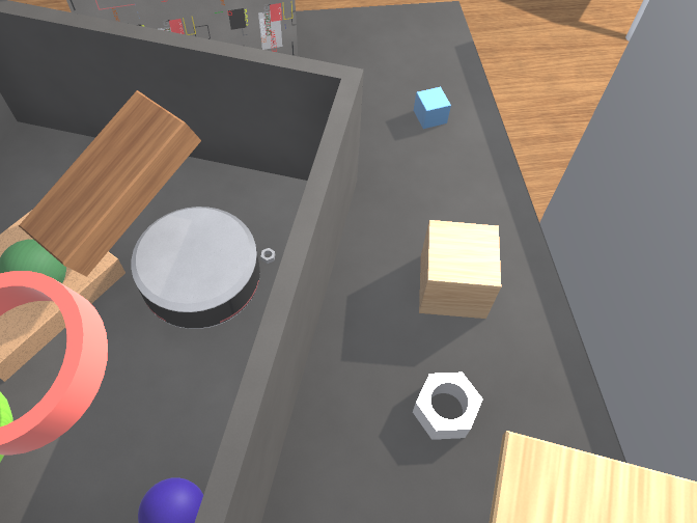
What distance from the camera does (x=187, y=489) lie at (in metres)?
0.374

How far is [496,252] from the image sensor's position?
44.4 centimetres

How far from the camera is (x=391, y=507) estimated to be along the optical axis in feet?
1.327

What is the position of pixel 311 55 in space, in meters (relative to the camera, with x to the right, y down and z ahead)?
(-0.034, -0.193, 0.609)

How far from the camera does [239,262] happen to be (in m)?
0.449

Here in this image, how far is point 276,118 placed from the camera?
0.475 m

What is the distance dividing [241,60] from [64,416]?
0.805ft

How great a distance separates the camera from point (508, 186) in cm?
53.7

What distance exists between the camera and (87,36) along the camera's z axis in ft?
1.474

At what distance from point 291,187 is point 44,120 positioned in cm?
21.2

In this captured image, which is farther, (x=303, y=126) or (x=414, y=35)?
(x=414, y=35)

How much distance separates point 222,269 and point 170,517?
0.160 m

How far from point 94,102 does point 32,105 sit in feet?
0.200

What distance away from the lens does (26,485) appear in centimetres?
40.5

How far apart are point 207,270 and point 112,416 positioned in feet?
0.367

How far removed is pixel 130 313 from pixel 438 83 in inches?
13.28

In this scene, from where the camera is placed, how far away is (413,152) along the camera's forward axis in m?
0.553

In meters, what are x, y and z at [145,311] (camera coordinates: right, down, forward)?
(-0.143, 0.036, 0.466)

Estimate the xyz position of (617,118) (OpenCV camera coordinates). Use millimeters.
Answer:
(338, -179, 801)
